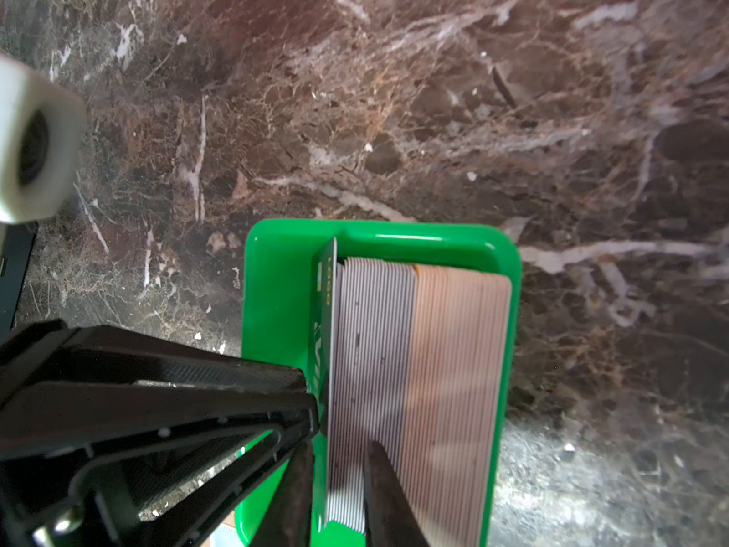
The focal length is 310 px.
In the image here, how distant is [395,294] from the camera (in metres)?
0.092

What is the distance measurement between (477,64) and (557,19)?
0.083 ft

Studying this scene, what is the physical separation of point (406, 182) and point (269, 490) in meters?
0.137

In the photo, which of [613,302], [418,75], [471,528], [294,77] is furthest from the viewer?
[294,77]

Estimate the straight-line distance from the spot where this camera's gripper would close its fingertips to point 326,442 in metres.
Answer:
0.008

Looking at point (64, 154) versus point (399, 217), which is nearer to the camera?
point (64, 154)

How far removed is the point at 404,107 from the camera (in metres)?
0.134

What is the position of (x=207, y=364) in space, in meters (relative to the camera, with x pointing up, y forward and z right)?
(-0.031, 0.104, -0.057)

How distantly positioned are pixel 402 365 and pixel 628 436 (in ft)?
0.270

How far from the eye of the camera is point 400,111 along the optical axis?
135 millimetres

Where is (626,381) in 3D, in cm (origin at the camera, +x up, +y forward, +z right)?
(-3.4, 10.9, 8.6)

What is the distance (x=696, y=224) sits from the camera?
0.102 meters

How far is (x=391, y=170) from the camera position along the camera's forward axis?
13.7cm

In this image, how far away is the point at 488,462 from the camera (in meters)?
0.083

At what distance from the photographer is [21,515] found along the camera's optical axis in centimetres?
5.4

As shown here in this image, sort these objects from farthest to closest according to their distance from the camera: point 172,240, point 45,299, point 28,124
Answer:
point 45,299 → point 172,240 → point 28,124

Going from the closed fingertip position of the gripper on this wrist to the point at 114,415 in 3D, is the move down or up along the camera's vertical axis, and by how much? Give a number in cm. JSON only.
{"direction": "up", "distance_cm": 2.1}

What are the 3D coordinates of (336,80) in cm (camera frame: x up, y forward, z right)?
(8.4, 14.6, -1.4)

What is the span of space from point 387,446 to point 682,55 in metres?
0.140

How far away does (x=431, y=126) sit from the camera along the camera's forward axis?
0.130 m

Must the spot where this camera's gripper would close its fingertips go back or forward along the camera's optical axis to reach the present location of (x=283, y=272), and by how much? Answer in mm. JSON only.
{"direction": "forward", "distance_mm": 34}

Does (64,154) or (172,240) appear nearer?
(64,154)

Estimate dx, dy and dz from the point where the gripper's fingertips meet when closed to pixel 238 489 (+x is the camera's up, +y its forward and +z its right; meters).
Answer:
(-0.012, 0.001, -0.031)

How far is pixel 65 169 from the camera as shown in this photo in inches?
3.07

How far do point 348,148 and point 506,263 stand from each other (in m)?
0.092

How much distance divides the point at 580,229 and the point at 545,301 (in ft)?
0.083
